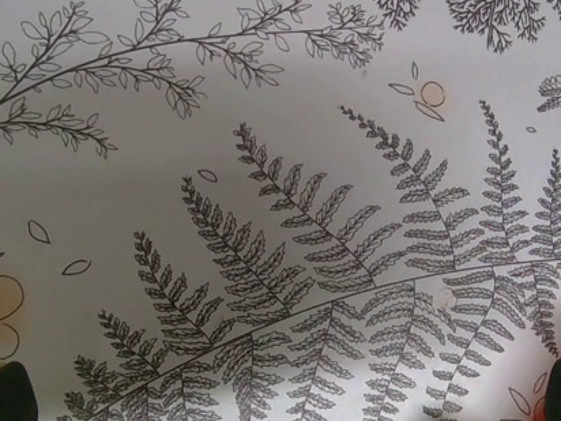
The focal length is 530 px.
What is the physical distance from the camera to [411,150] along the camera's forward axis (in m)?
0.15

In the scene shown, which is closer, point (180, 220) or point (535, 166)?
point (180, 220)

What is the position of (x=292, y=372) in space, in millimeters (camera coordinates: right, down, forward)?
(3, 43, 141)

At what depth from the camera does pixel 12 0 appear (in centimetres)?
12.6

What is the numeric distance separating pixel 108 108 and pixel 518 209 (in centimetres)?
11.9

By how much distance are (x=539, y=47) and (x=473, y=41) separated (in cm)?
2.3

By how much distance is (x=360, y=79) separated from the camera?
146mm

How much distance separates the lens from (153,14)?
0.13m

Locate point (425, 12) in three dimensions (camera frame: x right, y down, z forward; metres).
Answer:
(0.042, -0.057, 0.150)

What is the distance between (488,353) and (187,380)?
0.281ft

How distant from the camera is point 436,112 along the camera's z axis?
15.1cm

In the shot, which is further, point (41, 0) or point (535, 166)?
point (535, 166)

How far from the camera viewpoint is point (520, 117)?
157mm

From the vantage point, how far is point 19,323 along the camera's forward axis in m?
0.13

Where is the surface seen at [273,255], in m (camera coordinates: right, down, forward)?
(-0.002, 0.012, 0.140)

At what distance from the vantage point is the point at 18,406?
0.09m

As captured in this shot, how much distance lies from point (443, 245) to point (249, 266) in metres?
0.06

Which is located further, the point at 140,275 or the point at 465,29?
the point at 465,29

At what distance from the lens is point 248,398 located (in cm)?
13.8

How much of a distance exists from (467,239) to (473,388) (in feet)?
0.14

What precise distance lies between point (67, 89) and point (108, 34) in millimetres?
17
